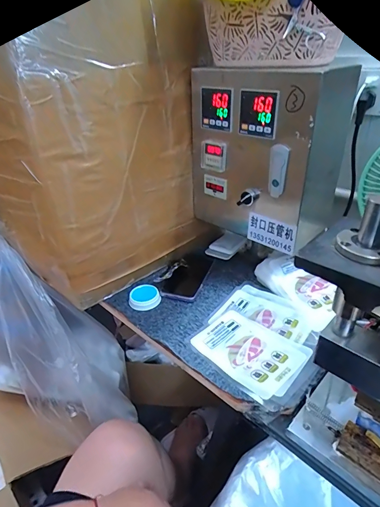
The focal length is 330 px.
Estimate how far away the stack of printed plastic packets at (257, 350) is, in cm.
54.8
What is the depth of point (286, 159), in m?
0.566
